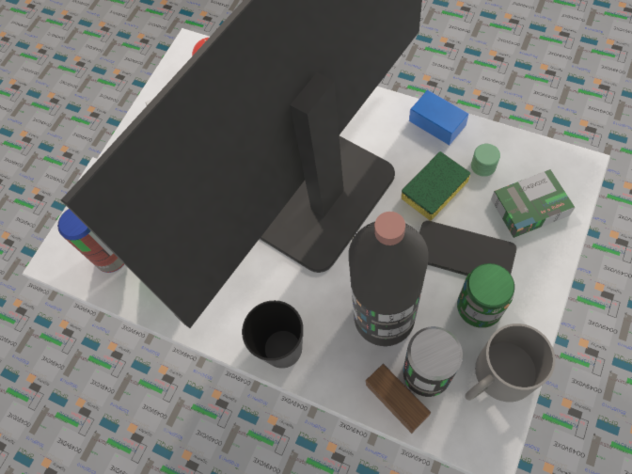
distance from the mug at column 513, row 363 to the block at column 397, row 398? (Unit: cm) roughly 17 centimeters
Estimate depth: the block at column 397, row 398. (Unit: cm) Close to 80 centimeters.
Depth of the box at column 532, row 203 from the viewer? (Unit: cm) The camera is 91 centimeters from the box at column 532, row 203.
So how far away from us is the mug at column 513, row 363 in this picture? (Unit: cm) Approximately 84 centimeters.
